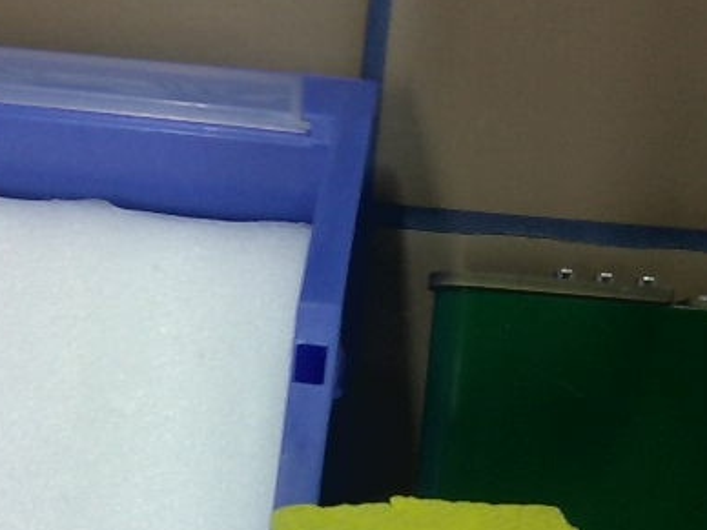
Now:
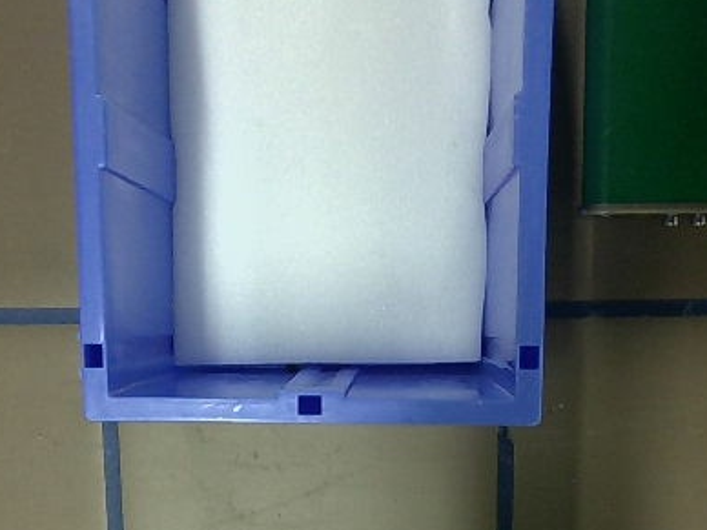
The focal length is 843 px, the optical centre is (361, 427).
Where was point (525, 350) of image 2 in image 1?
out of view
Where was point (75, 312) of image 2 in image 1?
out of view
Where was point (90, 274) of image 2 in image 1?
out of view
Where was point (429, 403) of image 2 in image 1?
out of view
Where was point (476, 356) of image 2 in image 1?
out of view
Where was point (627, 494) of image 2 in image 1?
out of view
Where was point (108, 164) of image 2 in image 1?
out of view
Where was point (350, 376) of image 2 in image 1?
out of view
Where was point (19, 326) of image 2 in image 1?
out of view
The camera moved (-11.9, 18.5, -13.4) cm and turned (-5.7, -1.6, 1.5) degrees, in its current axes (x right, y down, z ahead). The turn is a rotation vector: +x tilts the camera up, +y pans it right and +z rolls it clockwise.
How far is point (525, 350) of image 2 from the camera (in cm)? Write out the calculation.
Match in image 1: out of view, so can't triangulate
Depth by eye ≈ 35.8 cm
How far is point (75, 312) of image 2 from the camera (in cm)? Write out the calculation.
Match in image 1: out of view, so can't triangulate
Depth by eye ≈ 50.4 cm
